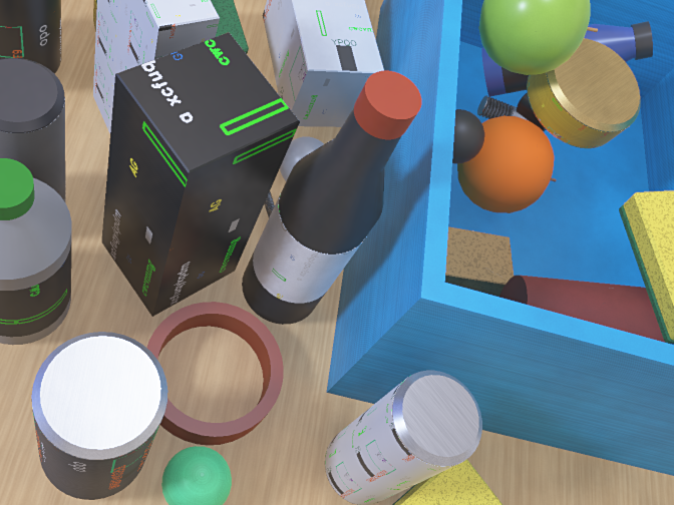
1. What distance separates the surface at (629, 91) from the camera in centimeters? Roughly is fine. Number only.
59
2. what depth is the ball at (197, 478) at
Answer in centimeters. Roughly is fine. Number only.
44
3. Is the can at (404, 439) more distant from the camera than 20 cm?
Yes.
4. how far is it the can at (404, 439) to the surface at (348, 234)
Answer in centimeters. Roughly is fine. Number only.
12
